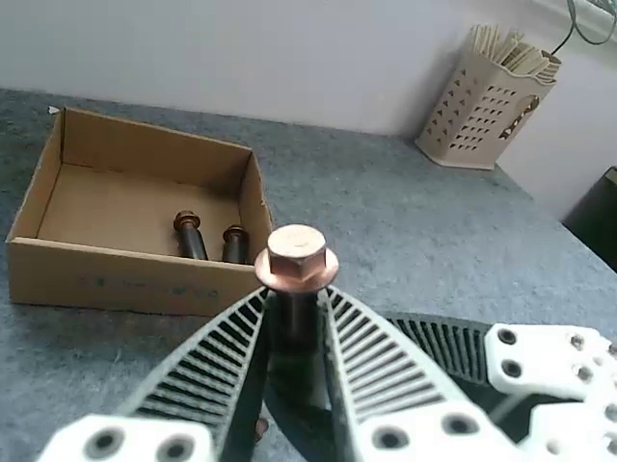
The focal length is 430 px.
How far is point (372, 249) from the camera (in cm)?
43.9
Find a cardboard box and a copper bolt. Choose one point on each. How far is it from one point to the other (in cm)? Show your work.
Cardboard box: at (110, 168), depth ≈ 37.3 cm
Copper bolt: at (296, 264), depth ≈ 10.3 cm
Offset across the image ≈ 17.7 cm
Depth offset = 37.3 − 10.3 = 27.0 cm
Distance = √(offset across the image² + depth offset²) = √(17.7² + 27.0²) = 32.3 cm
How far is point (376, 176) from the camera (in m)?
0.559
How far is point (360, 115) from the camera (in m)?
0.616
